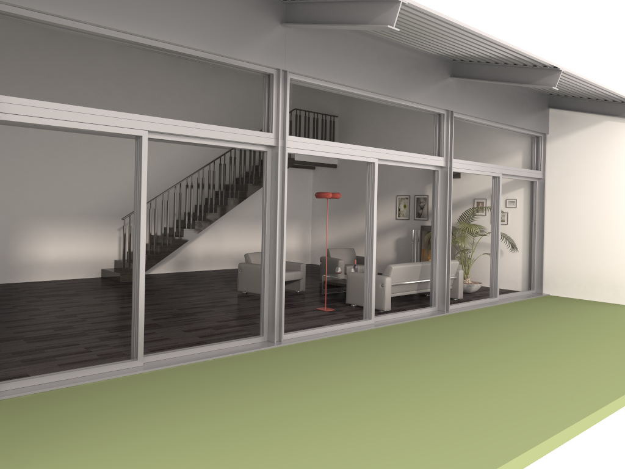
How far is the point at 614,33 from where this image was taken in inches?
375

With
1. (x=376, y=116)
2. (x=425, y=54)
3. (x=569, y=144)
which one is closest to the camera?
(x=425, y=54)

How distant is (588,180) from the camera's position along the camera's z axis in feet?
32.2

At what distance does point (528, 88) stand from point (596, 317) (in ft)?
13.8

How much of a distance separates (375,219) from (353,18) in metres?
2.79

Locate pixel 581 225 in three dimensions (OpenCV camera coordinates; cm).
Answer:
(492, 21, 989)

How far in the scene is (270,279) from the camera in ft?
20.0

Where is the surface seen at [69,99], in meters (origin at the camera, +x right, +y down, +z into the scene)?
(-5.38, -2.53, 11.96)

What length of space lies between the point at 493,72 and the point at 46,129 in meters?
9.21

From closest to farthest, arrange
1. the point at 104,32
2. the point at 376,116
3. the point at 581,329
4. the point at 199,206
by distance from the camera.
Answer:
the point at 104,32, the point at 581,329, the point at 199,206, the point at 376,116

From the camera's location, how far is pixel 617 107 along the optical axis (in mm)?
9449

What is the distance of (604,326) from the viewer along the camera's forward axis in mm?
7458

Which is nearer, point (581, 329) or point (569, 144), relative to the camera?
point (581, 329)

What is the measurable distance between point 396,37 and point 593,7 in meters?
5.05

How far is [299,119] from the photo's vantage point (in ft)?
45.3

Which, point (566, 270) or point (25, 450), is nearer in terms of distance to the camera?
point (25, 450)

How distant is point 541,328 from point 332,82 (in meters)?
4.26

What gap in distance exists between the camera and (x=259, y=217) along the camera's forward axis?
46.7ft

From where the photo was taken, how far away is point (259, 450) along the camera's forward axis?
3.37m

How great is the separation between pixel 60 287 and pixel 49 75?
4.78 metres

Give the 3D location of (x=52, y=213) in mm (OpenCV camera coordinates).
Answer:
(-5211, -2, 10827)

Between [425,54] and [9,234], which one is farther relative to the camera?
[9,234]

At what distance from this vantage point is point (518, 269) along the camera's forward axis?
10784mm
